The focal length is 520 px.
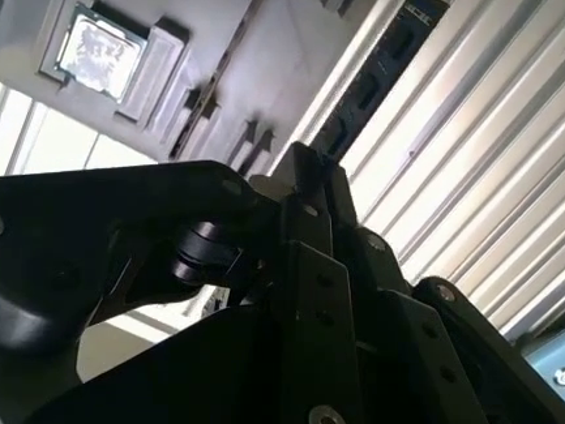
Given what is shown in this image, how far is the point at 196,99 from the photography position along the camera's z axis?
0.27 m

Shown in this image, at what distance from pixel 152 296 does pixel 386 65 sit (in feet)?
0.27

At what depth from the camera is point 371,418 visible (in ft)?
0.25

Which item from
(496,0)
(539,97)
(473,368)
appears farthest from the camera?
(539,97)

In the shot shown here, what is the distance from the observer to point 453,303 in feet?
0.37

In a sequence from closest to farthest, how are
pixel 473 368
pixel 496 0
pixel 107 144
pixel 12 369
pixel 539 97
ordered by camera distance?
1. pixel 12 369
2. pixel 473 368
3. pixel 496 0
4. pixel 539 97
5. pixel 107 144

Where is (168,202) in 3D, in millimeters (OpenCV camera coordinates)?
(-22, -2, 99)

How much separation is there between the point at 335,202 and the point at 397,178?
0.598 feet

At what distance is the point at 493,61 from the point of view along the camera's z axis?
0.27 meters

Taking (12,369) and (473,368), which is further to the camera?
(473,368)

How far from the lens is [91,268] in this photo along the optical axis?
3.05 inches

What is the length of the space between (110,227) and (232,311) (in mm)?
25

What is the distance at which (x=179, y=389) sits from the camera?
70 millimetres

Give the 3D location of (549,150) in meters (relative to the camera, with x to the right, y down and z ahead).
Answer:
(0.156, -0.036, 0.295)

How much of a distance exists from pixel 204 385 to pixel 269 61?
21.9 centimetres

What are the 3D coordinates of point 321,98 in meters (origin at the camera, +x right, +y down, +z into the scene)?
(0.021, -0.062, 0.280)

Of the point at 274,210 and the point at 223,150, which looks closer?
the point at 274,210

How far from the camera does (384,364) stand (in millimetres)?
88

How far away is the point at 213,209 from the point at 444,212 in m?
0.24

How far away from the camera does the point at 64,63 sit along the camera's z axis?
10.20 inches

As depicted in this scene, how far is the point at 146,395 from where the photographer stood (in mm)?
67

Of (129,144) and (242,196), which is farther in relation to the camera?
(129,144)

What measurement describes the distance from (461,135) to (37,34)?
235 mm
